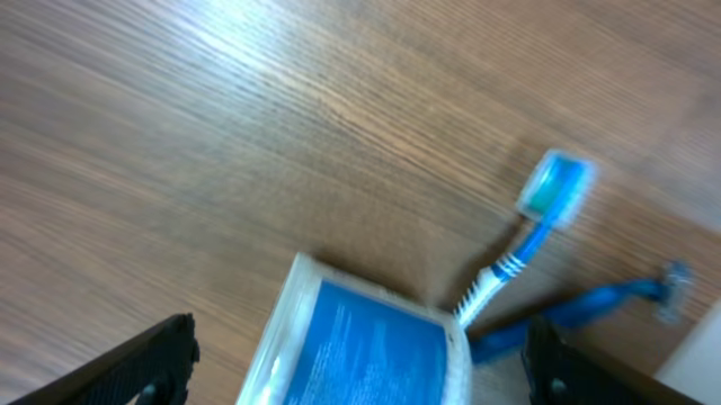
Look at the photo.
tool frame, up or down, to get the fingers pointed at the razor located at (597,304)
down

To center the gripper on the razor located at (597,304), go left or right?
right

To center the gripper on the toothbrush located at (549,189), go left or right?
right

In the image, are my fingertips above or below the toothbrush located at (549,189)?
below

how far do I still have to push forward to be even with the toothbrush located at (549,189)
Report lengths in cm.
9.7cm

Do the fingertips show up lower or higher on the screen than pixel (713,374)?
higher

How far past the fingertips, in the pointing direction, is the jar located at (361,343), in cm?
2.9cm

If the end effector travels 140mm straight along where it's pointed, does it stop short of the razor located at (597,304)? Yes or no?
no

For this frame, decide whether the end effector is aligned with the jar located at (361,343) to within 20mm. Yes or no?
no

